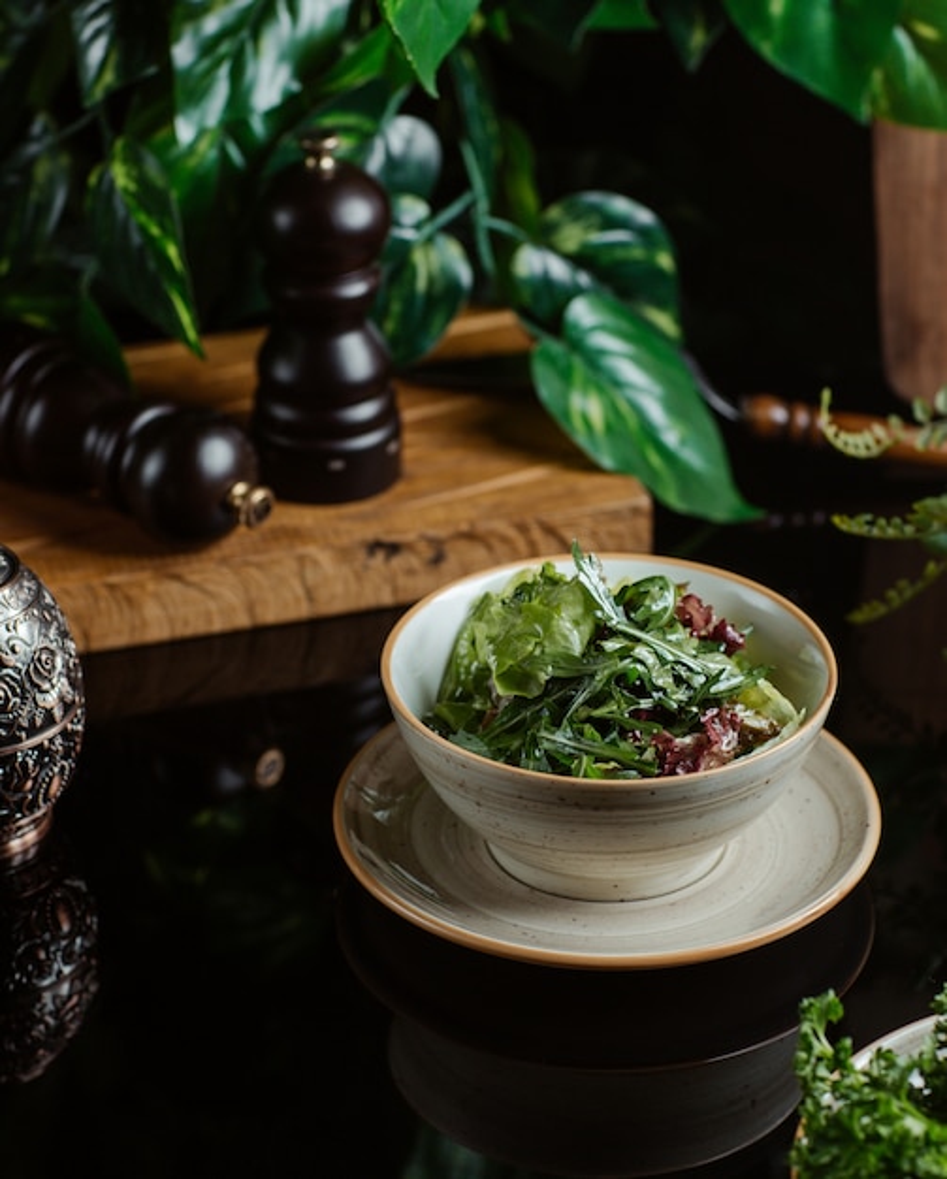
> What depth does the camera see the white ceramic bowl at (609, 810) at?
around 79.1 cm
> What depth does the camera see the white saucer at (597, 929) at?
around 81.8 cm
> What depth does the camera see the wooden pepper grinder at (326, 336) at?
around 110.0 cm
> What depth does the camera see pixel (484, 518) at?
around 110.6 cm
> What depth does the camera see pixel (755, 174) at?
around 143.5 cm
